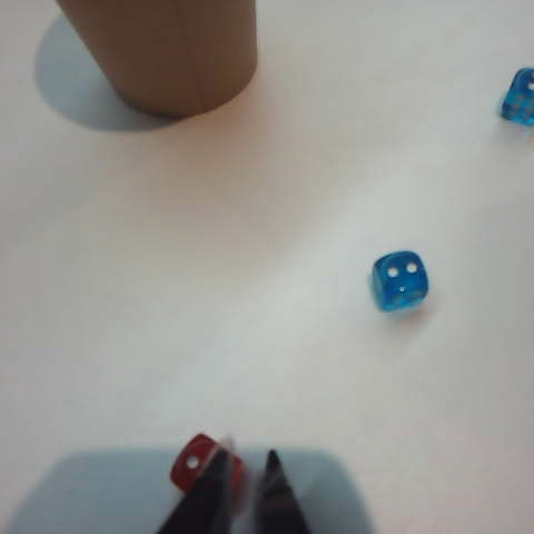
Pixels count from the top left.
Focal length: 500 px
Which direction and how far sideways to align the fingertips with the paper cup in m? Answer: 0.026 m to the left
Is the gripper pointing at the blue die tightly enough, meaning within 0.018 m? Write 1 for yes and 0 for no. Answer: 0
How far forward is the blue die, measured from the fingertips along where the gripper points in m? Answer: 0.042 m
